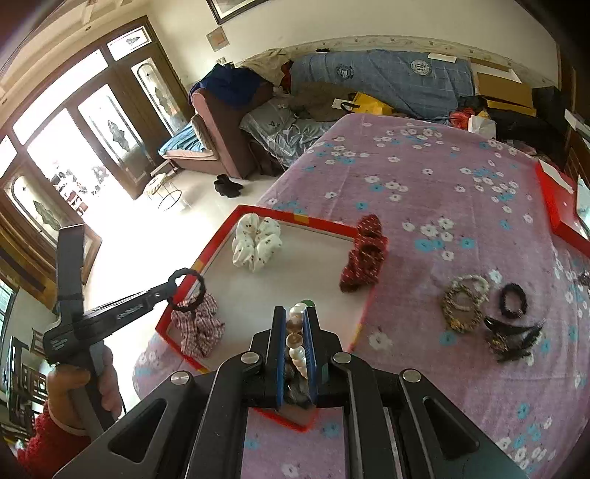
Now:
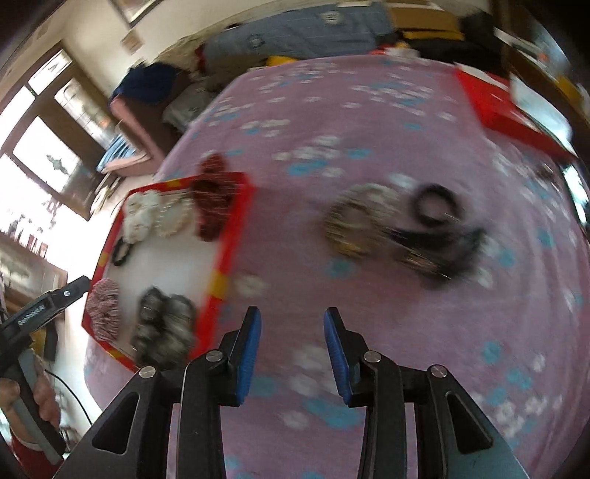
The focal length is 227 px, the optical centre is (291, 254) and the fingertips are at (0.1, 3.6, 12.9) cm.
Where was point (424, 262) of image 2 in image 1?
[501, 344]
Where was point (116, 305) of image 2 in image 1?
[221, 326]
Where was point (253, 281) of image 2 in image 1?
[381, 337]
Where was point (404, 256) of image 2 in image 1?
[490, 337]
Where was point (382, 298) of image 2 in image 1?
[470, 365]
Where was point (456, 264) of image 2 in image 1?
[518, 348]
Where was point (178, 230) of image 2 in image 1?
[304, 269]
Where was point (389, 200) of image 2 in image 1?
[484, 290]
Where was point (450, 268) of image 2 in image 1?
[514, 350]
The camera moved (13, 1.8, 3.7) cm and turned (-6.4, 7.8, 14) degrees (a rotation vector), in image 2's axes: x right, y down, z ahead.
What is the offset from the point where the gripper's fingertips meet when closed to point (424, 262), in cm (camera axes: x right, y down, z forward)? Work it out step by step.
Match in image 1: (501, 344)
Lens distortion: too large to triangulate
Depth by eye ~ 16.4 cm
Right of the camera ~ 11.0 cm
Down from the camera ~ 0.7 cm
Offset = (right, down, depth) - fingertips = (11.0, 0.7, 16.4) - (0.1, 3.6, 12.9) = (10.9, -2.9, 3.5) cm
Between the fingers? no
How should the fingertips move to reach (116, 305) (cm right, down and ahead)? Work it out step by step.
Match in image 1: (221, 326)
Lens distortion: too large to triangulate
Depth by eye ~ 23.8 cm
Right of the camera ~ -24.0 cm
Down from the camera ~ 7.0 cm
Offset = (right, down, depth) - fingertips = (-24.0, 7.0, 23.8) - (0.1, 3.6, 12.9) = (-24.1, 3.4, 10.9) cm
Between the fingers? no
